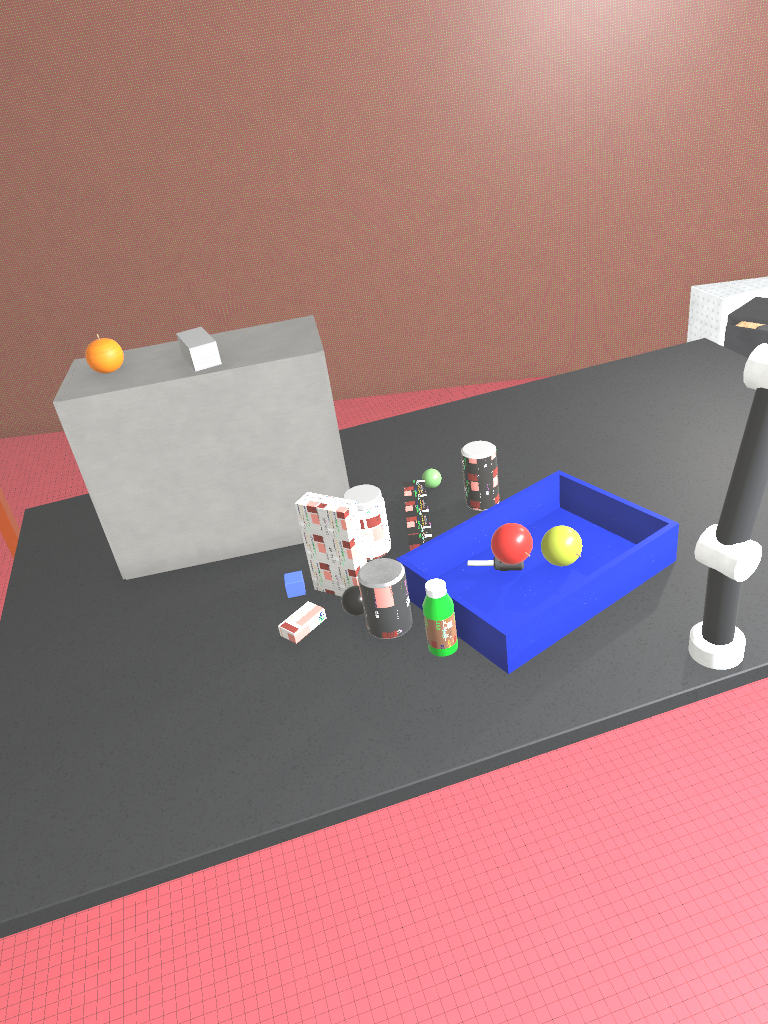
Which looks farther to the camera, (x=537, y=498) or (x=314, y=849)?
(x=314, y=849)

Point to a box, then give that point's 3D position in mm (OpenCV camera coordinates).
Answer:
(302,622), at (-131, 178, 1250)

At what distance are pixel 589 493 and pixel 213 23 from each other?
9.469ft

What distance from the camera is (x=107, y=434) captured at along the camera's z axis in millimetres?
1310

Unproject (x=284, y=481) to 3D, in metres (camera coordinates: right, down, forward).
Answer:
(-0.181, -0.056, 1.411)

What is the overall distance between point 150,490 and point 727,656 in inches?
38.11

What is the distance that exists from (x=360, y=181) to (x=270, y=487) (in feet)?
8.344

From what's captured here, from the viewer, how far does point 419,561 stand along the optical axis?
4.241 ft

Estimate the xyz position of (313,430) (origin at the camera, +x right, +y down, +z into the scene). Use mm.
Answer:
(-124, -144, 1369)

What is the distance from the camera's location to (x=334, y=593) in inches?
52.53

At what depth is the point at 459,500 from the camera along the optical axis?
153.8 cm

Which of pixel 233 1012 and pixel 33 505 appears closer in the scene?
pixel 233 1012

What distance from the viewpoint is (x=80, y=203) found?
3.588 meters

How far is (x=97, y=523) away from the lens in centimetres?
165.8

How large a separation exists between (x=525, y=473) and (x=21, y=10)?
10.187 ft

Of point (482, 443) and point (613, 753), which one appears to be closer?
point (482, 443)

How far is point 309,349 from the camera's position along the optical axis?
51.77 inches

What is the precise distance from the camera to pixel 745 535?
976mm
